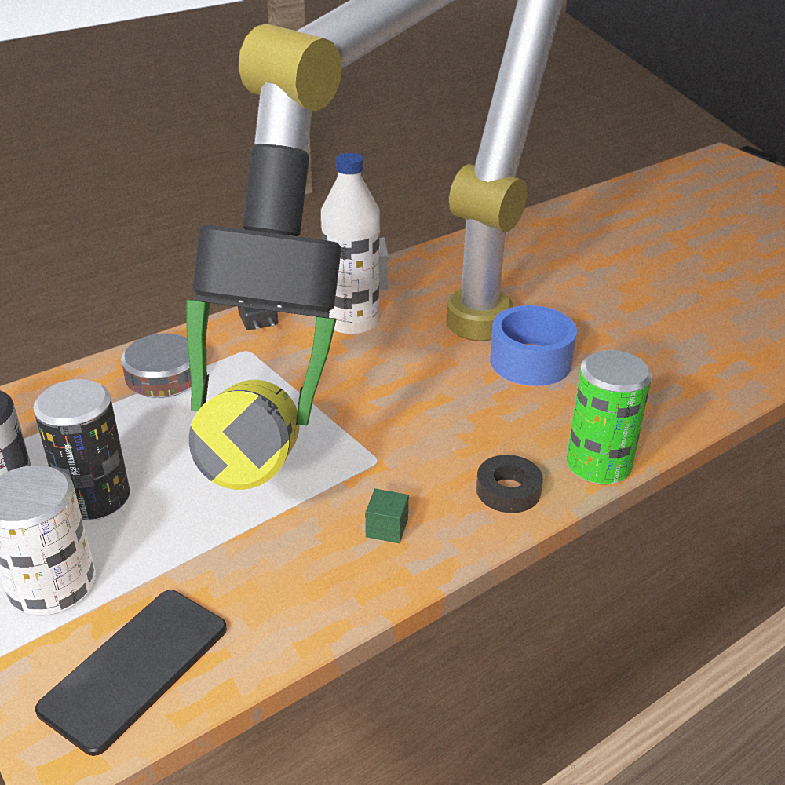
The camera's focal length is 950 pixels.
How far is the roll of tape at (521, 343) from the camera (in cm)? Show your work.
Actual size ≈ 9.2 cm
Edge pixels: (491, 340), (573, 350)
Apparent size = √((573 − 491)² + (350 − 340)²) = 83 px
Distance from the camera = focal length × actual size ÷ apparent size = 950 × 9.2 ÷ 83 = 105.3 cm
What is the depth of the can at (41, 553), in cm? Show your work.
Actual size ≈ 12.6 cm
Edge pixels: (20, 467), (57, 612)
Apparent size = √((57 − 20)² + (612 − 467)²) = 150 px
Distance from the camera = focal length × actual size ÷ apparent size = 950 × 12.6 ÷ 150 = 79.8 cm
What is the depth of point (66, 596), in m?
0.796
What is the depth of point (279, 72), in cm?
80.1
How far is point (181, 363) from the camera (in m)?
1.040
